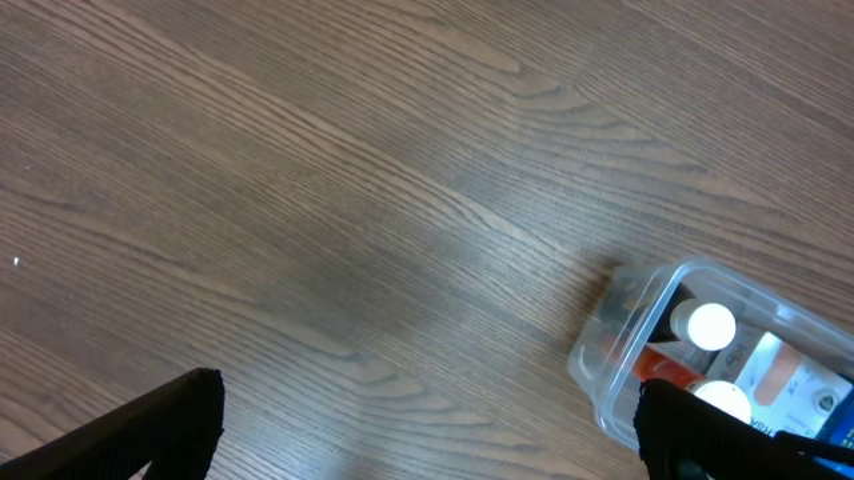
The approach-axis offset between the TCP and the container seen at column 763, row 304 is 175 mm.
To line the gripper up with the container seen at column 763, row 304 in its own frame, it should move 230 mm to the right and 96 mm down.
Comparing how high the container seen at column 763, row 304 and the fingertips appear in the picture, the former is higher.
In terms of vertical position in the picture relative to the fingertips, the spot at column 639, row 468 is further down.
